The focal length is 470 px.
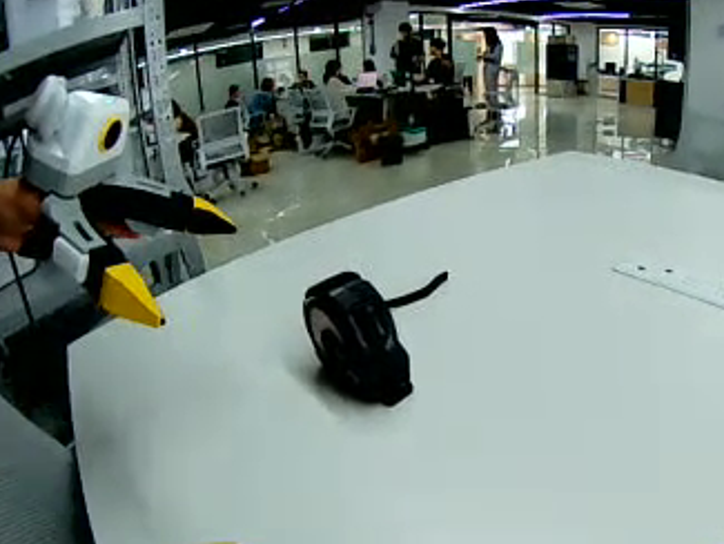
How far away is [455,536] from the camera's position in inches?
9.14

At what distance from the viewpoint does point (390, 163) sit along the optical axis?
15.203ft

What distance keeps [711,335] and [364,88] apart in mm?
5521

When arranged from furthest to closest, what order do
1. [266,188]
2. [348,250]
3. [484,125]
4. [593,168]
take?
1. [484,125]
2. [266,188]
3. [593,168]
4. [348,250]

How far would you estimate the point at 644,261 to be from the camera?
0.50m

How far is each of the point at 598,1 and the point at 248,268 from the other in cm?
655.3

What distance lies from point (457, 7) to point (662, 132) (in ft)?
10.88

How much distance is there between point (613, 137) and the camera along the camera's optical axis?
15.143 ft

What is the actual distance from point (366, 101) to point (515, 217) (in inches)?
190.14

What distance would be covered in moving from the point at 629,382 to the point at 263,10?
22.809 ft

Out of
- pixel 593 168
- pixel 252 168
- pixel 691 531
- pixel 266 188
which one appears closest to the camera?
pixel 691 531

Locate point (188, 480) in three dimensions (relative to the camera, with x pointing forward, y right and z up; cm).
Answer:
(31.1, -13.8, -14.5)

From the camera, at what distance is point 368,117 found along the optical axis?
5190 millimetres

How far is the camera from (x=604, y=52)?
206.17 inches

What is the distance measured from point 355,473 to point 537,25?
6.58 metres

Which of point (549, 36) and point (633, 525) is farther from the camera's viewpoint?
point (549, 36)

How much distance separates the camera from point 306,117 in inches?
217.23

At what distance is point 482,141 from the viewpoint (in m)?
5.10

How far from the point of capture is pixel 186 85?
587.0cm

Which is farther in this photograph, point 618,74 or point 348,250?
point 618,74

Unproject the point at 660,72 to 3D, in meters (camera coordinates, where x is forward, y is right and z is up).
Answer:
(4.727, 3.542, 2.701)

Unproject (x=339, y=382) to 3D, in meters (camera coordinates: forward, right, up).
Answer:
(0.382, -0.020, -0.089)

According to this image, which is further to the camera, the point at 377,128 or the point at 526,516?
the point at 377,128
